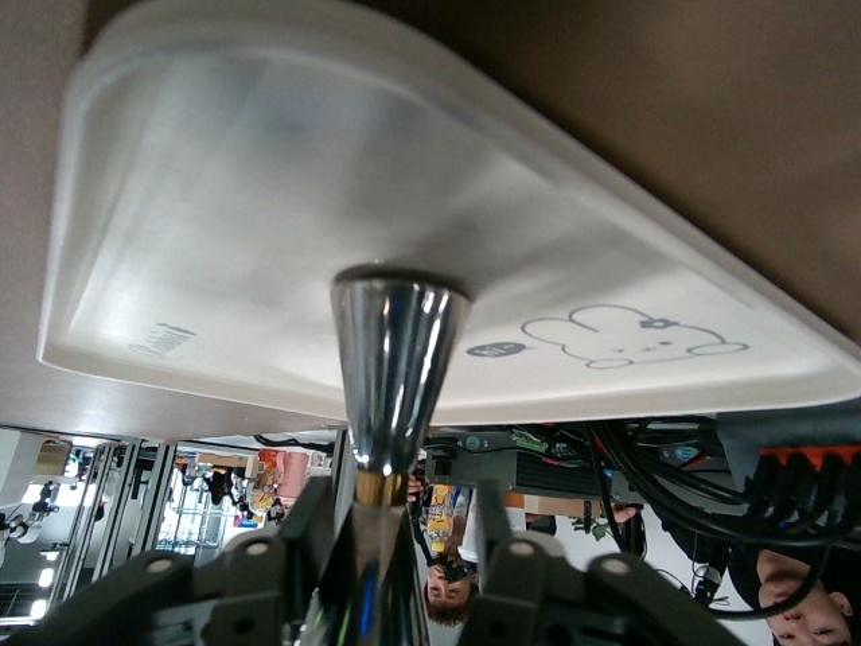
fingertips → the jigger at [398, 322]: 7.1 cm
